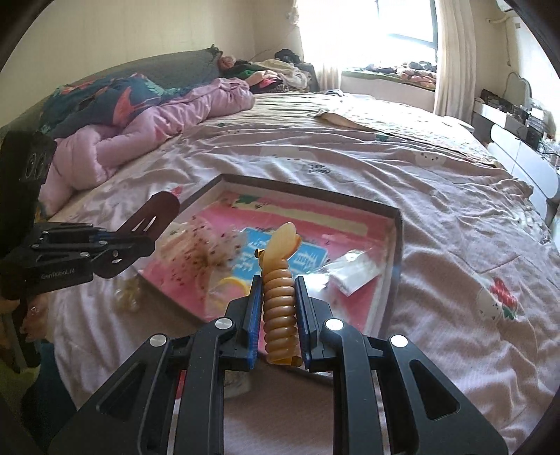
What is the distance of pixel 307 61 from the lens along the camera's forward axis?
201.7cm

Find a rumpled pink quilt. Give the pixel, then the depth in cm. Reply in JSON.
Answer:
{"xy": [140, 137], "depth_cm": 63.2}

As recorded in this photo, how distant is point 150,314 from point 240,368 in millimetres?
196

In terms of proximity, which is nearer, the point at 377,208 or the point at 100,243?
the point at 100,243

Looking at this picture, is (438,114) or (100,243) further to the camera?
(438,114)

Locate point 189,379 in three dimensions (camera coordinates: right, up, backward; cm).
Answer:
(-2.6, -4.4, -4.7)

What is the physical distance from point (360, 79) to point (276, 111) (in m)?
1.883

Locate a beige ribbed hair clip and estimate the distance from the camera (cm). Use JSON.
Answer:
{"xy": [280, 280], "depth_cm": 11.0}

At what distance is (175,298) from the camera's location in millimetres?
221

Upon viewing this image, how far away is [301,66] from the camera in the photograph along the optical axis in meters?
1.986

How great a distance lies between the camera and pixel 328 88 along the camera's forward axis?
6.947 ft

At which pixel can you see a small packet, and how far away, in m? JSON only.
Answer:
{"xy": [238, 382], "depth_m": 0.138}

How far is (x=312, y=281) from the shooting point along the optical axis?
8.32 inches

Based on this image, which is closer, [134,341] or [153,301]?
[134,341]

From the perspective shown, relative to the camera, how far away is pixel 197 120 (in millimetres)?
884

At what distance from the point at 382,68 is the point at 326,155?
8.365 ft

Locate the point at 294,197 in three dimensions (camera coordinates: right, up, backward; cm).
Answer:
(2.5, 4.9, -32.6)

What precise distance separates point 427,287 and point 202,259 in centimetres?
25.8

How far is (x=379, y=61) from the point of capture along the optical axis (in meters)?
1.835

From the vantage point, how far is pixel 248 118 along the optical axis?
865mm
